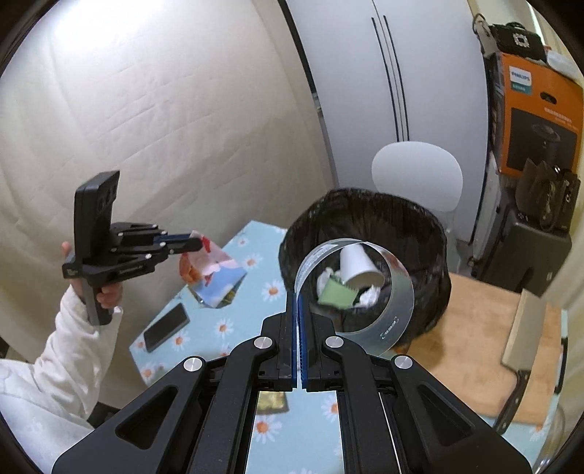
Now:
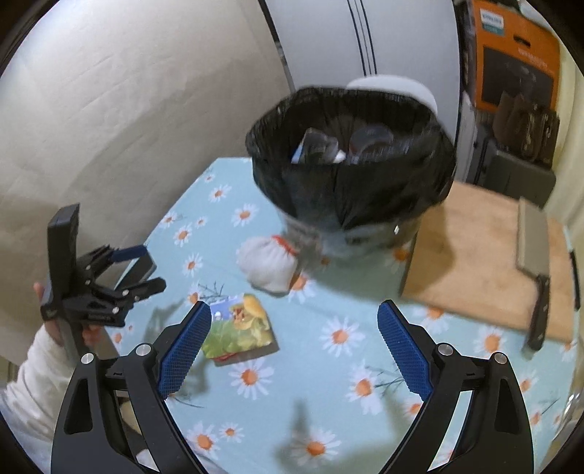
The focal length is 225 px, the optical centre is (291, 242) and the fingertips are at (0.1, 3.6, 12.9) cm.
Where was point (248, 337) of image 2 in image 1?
[266, 400]
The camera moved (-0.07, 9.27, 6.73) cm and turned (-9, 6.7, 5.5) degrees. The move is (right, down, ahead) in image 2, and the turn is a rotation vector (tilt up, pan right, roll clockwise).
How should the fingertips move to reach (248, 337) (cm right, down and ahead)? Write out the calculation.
Match in image 1: (266, 400)
Lens distortion: too large to triangulate
Depth ≈ 26.5 cm
Right of the camera ≈ -5.5 cm
Down from the camera ≈ 12.1 cm
Offset = (right, down, depth) − fingertips = (-5.5, 12.1, 26.5) − (0.1, 3.6, 12.9) = (-5.6, 8.5, 13.6) cm
Between the fingers? no
